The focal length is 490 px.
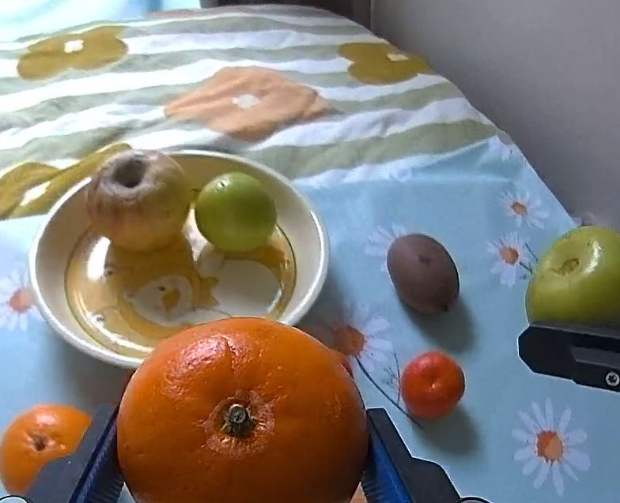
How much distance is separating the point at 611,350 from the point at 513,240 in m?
0.293

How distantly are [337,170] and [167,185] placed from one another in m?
0.474

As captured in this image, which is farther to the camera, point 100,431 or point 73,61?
point 73,61

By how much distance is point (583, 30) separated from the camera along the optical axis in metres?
0.780

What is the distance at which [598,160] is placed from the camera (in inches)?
32.99

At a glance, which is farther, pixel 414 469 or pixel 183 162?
pixel 183 162

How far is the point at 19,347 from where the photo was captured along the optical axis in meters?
0.273

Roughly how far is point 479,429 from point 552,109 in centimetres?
87.0

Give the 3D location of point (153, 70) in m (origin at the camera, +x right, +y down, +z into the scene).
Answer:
(-0.312, -0.380, 0.920)

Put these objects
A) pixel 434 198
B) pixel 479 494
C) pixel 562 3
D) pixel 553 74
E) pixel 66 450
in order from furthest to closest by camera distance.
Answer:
1. pixel 553 74
2. pixel 562 3
3. pixel 434 198
4. pixel 479 494
5. pixel 66 450

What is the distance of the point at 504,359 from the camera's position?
0.318 meters

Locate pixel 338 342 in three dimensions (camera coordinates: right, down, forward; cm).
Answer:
(1.9, 5.8, 31.2)

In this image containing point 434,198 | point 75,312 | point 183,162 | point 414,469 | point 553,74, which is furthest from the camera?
point 553,74

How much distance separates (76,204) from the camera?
33.2 centimetres

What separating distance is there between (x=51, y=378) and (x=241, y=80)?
76.6 centimetres

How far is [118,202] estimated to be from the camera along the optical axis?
0.957 feet

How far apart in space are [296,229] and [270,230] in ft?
0.095

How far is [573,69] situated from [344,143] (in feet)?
1.714

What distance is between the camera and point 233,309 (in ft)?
1.022

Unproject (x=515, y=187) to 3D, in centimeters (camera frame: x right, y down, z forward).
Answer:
(21.2, -6.8, 46.8)

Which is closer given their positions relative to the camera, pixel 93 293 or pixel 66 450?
pixel 66 450

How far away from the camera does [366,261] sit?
36.6 cm

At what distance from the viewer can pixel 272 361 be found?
93 mm
